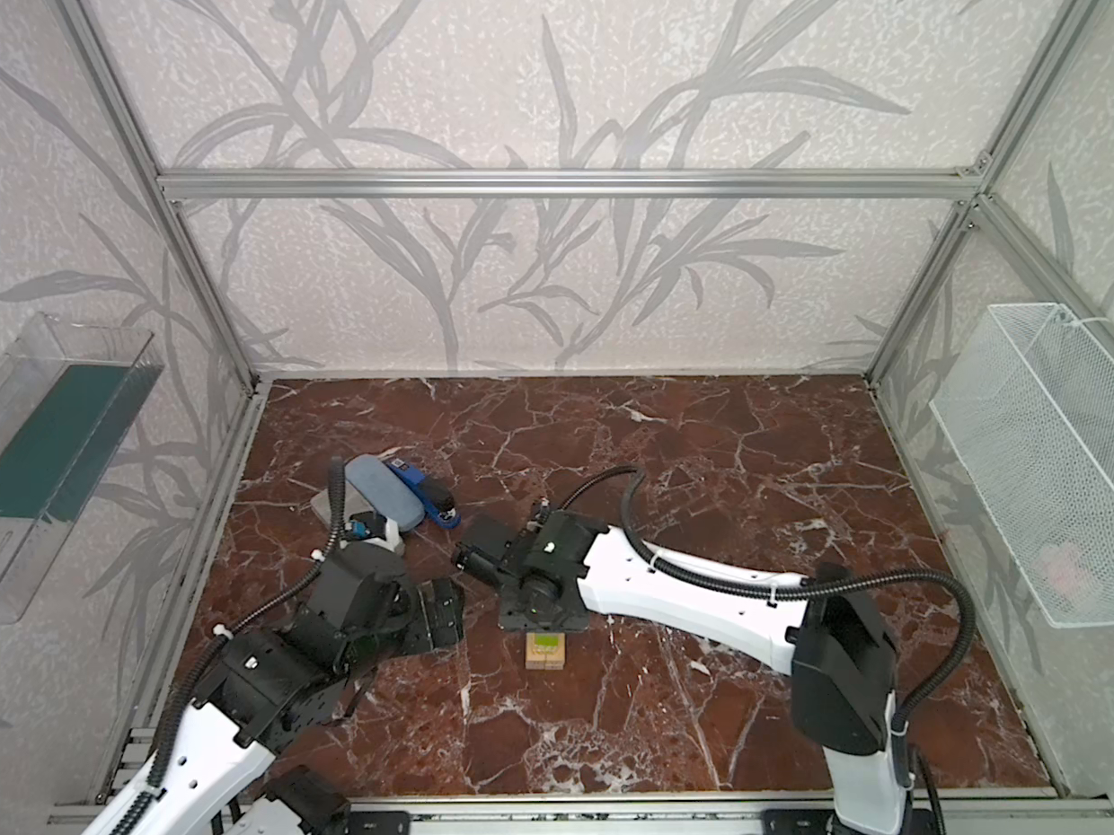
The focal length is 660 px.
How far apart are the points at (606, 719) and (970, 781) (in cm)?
44.2
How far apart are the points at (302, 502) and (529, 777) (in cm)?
54.3
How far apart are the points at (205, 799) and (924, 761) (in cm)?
74.2
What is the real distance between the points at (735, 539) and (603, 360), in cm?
42.6
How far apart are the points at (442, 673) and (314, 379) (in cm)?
62.1
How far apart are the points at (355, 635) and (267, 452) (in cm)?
67.4
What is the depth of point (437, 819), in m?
0.783
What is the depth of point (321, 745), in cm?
83.5
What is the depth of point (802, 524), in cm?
104.3
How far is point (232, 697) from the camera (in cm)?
48.5
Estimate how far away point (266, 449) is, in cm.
114.2
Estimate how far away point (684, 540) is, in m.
1.028
